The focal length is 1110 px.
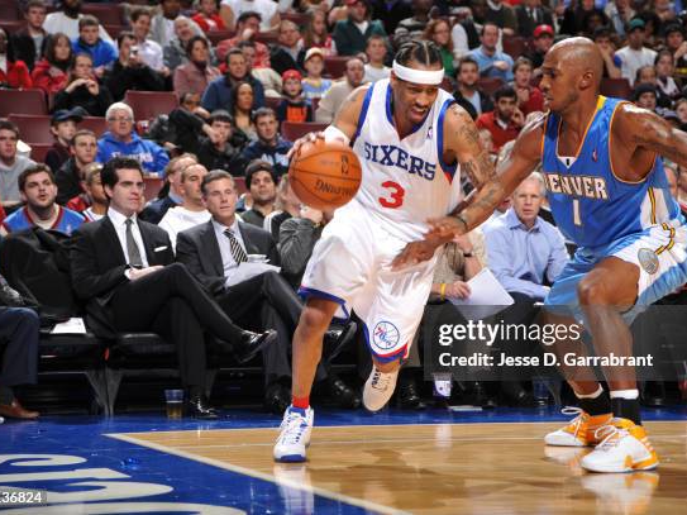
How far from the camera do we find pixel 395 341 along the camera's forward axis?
535cm

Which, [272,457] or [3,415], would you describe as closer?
[272,457]

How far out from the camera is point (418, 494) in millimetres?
4146

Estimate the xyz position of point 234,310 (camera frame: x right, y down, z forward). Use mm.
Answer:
(-749, 366, 7629)

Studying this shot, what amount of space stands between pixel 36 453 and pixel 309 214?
314 cm

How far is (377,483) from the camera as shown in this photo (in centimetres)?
440

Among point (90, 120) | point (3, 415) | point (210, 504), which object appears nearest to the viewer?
point (210, 504)

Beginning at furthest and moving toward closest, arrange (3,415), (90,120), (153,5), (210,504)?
1. (153,5)
2. (90,120)
3. (3,415)
4. (210,504)

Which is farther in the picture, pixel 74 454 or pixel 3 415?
pixel 3 415

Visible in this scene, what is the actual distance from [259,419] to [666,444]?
2622 mm

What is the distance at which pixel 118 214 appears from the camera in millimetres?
7738

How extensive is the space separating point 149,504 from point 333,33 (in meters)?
11.2

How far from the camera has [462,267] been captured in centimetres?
809

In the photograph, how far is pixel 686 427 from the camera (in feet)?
22.2

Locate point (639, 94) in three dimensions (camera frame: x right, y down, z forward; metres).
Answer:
(3.51, -1.93, 13.08)

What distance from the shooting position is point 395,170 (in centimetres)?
525

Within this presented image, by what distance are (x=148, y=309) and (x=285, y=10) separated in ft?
28.1

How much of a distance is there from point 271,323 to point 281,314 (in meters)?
0.09

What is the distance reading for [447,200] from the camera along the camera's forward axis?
535cm

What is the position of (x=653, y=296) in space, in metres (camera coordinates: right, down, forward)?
(1.48, 0.19, 5.26)

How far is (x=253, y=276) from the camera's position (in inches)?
299

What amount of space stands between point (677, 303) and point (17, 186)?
5320 millimetres

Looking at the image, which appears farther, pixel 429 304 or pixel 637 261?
pixel 429 304
